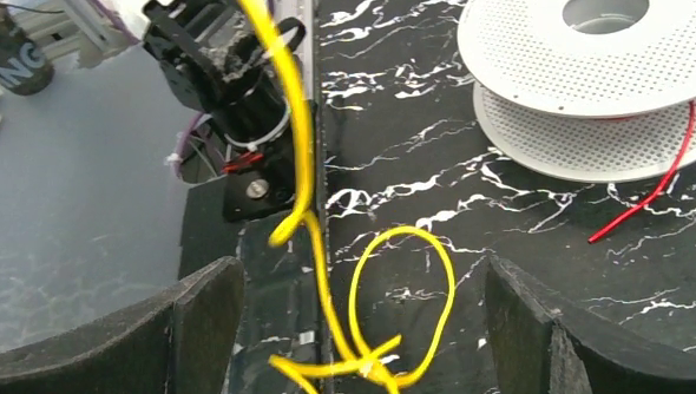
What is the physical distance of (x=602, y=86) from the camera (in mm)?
291

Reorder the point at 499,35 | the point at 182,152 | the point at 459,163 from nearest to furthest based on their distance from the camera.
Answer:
1. the point at 499,35
2. the point at 459,163
3. the point at 182,152

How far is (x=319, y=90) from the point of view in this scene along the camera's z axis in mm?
511

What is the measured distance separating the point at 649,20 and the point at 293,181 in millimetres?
285

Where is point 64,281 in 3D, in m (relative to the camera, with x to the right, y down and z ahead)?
(-0.254, 0.076, 0.477)

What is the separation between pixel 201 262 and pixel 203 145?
141mm

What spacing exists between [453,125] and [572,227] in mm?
132

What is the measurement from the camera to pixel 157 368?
0.311 feet

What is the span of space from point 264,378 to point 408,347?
0.329 ft

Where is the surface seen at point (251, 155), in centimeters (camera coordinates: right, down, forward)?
(-8.4, -3.7, 46.3)

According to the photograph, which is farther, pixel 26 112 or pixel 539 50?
pixel 26 112

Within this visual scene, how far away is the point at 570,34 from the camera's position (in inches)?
12.85

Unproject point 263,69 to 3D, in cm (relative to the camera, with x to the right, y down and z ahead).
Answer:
(-6.7, -10.3, 42.2)

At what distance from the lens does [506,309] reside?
12.0cm

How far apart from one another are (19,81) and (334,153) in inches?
19.98

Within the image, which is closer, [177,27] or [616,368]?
[616,368]

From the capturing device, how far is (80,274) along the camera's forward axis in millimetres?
474

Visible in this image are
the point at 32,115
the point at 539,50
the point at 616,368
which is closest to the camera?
the point at 616,368

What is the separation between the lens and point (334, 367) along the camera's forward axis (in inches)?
12.76

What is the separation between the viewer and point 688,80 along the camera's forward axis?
272mm

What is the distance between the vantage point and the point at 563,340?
0.082 m

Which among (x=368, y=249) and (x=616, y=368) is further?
(x=368, y=249)
